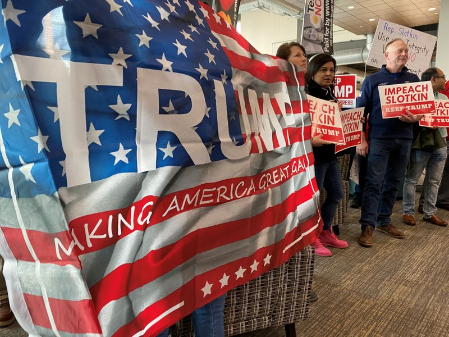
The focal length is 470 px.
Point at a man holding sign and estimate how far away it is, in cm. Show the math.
Position in the image: (385, 145)
Edges: (370, 246), (395, 39)
Apparent size = √((395 - 370)² + (246 - 39)²) = 209 px
True size ≈ 183.2 cm
Distance from the camera = focal length · true size / apparent size = 470 · 183.2 / 209 = 412.0 cm
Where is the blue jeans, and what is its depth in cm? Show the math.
Position in the image: (383, 178)
Edges: (372, 228), (394, 138)
Apparent size = √((394 - 372)² + (228 - 138)²) = 93 px
True size ≈ 81.9 cm
Distance from the camera = focal length · true size / apparent size = 470 · 81.9 / 93 = 413.9 cm
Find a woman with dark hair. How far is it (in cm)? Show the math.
Position in the image: (325, 151)
Edges: (320, 54), (330, 254)
Apparent size = √((330 - 320)² + (254 - 54)²) = 200 px
True size ≈ 153.9 cm
Distance from the camera = focal length · true size / apparent size = 470 · 153.9 / 200 = 361.7 cm
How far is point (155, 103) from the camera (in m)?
2.01
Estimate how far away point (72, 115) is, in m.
1.85
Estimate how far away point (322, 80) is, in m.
3.56
